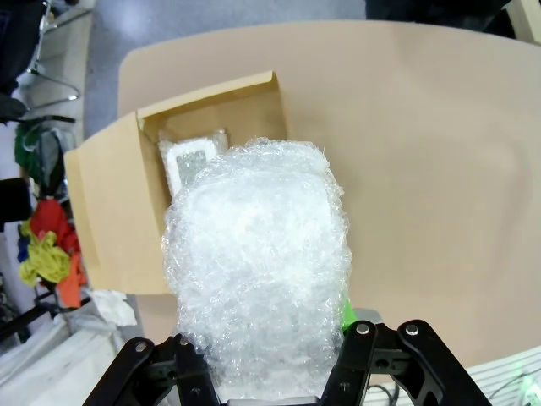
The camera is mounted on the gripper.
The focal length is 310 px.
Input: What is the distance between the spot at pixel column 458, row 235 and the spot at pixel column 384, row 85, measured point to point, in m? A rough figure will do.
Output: 0.25 m
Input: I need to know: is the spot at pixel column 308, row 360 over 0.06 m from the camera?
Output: yes
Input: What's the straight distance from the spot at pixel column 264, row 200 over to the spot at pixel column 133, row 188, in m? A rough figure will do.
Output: 0.33 m
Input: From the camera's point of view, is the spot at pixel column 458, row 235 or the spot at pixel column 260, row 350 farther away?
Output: the spot at pixel column 458, row 235
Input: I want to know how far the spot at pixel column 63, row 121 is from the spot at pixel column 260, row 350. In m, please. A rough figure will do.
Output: 1.69 m
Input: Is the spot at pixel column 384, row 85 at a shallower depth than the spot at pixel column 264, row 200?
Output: no
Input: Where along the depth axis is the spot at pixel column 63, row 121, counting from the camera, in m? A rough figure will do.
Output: 1.29 m
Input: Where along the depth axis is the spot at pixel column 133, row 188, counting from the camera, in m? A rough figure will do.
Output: 0.37 m
